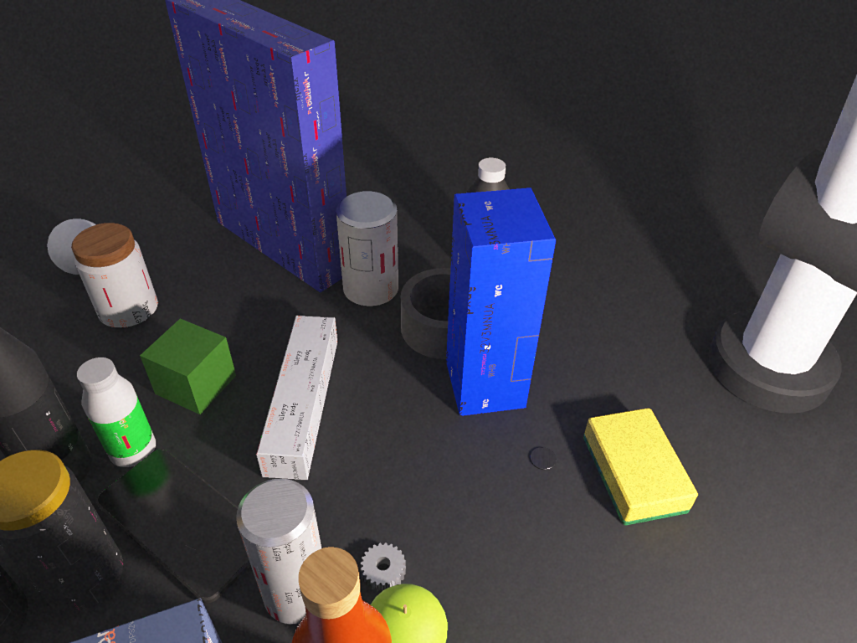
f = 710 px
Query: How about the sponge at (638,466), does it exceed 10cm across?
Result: no
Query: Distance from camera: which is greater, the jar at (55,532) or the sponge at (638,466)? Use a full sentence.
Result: As for the jar at (55,532) and the sponge at (638,466), the farther away is the sponge.
